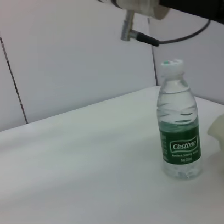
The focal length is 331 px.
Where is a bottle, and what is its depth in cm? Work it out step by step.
Location: (178, 129)
Opposite edges: (172, 60), (183, 179)
Apparent span = √((183 - 172)² + (179 - 60)²) = 120 px
Actual span ≈ 17.8 cm
Depth = focal length · actual span / apparent span = 331 · 17.8 / 120 = 49.1 cm
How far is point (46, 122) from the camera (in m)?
0.876
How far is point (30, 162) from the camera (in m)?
0.667
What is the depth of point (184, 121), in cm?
47.2
